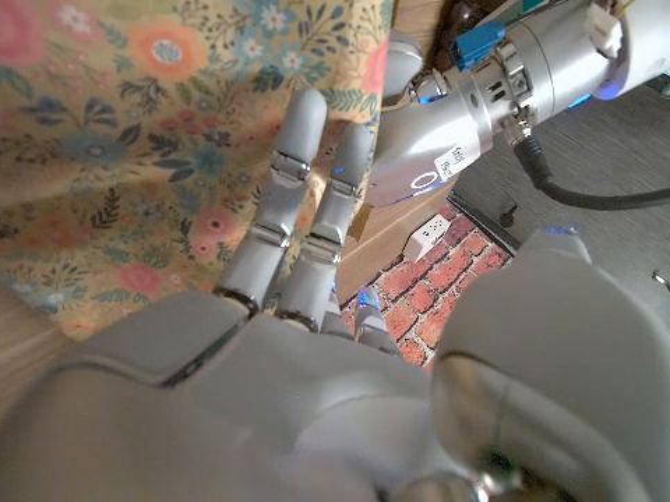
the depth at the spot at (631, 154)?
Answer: 129.3 centimeters
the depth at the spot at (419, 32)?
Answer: 32.8 centimeters
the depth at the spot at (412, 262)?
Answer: 79.0 centimeters
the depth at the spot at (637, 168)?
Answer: 129.3 centimeters
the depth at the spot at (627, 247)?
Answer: 141.7 centimeters
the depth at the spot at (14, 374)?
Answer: 23.6 centimeters
